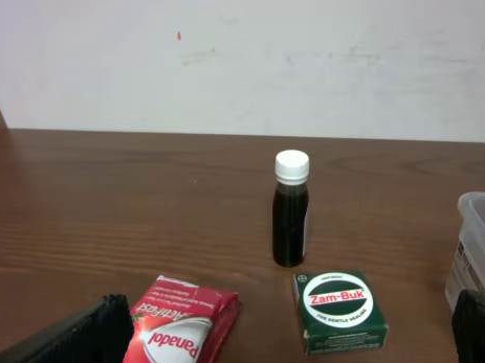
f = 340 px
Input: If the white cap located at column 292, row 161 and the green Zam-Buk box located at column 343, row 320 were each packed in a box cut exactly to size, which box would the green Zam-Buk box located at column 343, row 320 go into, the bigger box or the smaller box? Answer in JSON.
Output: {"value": "the bigger box"}
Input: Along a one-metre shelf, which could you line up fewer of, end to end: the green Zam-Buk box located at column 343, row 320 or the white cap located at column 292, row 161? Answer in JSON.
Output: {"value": "the green Zam-Buk box"}
